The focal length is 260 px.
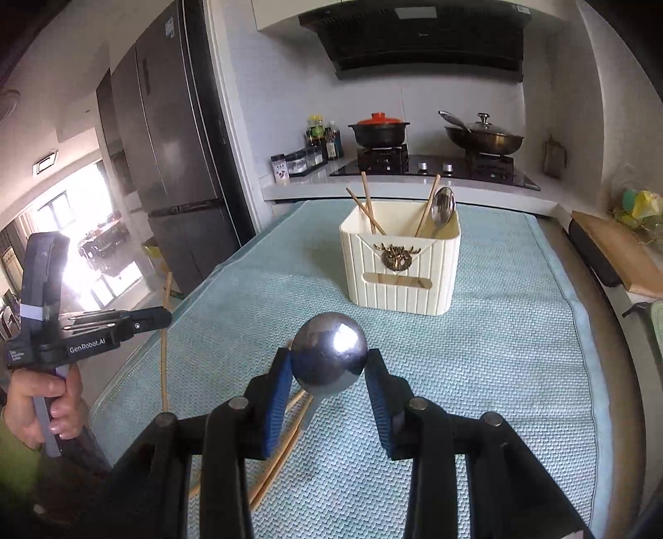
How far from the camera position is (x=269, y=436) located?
0.068 metres

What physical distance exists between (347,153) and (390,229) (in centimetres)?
102.0

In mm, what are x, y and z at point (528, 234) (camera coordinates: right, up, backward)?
(500, 132, -478)

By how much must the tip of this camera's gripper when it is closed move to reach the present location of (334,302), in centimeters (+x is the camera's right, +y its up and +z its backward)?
(0.9, 1.1, -28.5)

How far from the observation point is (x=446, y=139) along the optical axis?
0.976 meters

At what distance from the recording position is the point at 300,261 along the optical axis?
531mm

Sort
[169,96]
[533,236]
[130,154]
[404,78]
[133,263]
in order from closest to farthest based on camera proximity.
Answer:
1. [533,236]
2. [169,96]
3. [404,78]
4. [130,154]
5. [133,263]

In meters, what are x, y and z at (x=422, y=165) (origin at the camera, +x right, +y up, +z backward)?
(0.317, 0.405, -0.740)

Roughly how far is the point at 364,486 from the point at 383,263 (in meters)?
0.263

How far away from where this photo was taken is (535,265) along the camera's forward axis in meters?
0.389

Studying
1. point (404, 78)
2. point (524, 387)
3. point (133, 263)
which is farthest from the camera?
point (133, 263)

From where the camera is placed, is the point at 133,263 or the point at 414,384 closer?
the point at 414,384

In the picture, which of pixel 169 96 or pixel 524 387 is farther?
pixel 169 96

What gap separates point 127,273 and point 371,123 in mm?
2503

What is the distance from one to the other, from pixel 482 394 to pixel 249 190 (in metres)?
0.912

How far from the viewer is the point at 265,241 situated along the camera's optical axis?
643mm

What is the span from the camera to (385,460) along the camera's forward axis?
0.206m

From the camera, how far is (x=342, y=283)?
445mm

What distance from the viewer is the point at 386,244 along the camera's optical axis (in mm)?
307

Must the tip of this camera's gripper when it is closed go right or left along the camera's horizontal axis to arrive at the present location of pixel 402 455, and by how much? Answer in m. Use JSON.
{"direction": "right", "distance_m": 0.021}

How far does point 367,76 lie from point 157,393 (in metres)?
1.420

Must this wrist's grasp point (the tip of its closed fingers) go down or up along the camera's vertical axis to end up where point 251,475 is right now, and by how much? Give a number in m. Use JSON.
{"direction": "down", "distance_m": 0.161}

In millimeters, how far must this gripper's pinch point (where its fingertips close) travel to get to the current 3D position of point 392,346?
207

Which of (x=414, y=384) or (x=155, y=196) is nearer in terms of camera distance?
(x=414, y=384)

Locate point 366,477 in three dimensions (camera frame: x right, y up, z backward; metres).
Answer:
(0.038, -0.184, -0.195)

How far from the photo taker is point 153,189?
1.110 meters

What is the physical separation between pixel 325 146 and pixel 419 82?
1.927 feet
